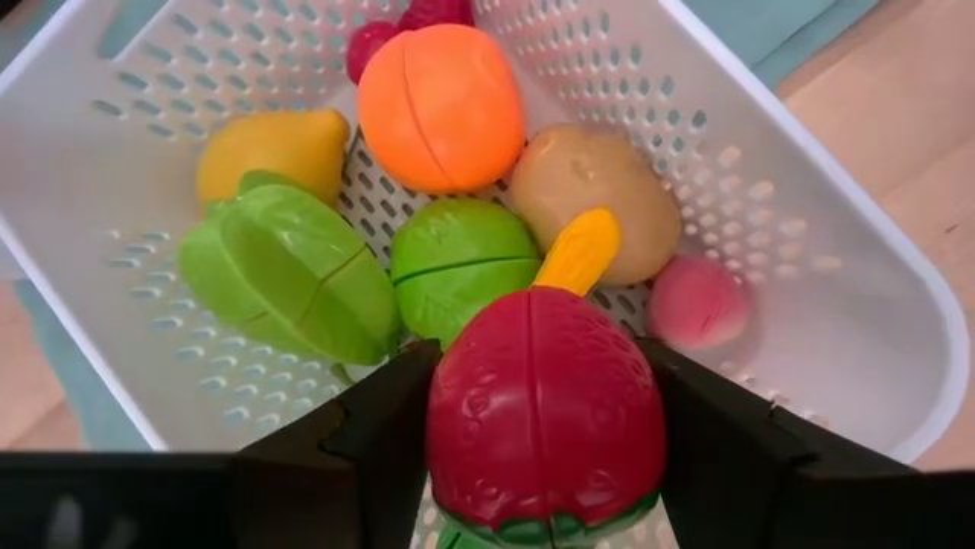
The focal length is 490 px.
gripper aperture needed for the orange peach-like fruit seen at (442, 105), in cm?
My estimate is 4.9 cm.

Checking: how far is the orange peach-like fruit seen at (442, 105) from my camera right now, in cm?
Estimated at 13.8 cm.

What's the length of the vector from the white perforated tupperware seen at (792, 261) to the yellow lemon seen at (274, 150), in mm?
My estimate is 153 mm.

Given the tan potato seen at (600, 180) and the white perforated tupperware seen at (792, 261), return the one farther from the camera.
The tan potato is more distant.

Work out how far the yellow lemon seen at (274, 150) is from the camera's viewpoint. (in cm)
15.6 cm or so.

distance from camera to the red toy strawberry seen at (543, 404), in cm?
The camera is 7.4 cm from the red toy strawberry seen at (543, 404).

